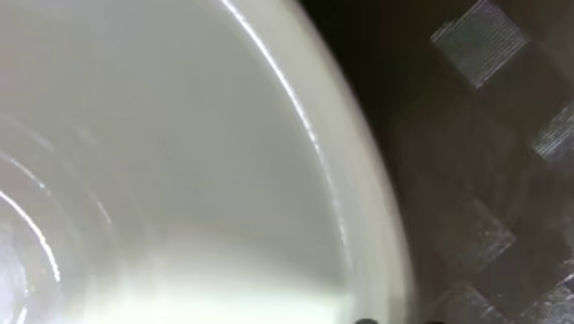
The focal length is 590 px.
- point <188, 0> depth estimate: 0.103 meters
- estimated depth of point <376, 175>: 0.106 meters
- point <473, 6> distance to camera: 0.095 meters
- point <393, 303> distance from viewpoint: 0.112 meters
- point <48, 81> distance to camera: 0.115 meters
